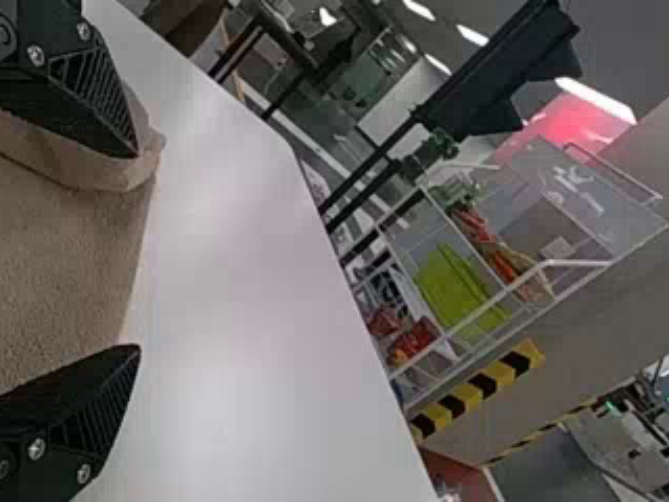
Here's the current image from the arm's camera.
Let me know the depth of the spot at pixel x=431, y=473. 2.507 metres
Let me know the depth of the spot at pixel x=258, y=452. 0.351 metres
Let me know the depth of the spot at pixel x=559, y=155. 2.002 metres
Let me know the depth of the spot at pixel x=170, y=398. 0.326 metres
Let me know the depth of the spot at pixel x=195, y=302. 0.425 metres
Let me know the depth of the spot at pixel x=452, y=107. 2.219 metres
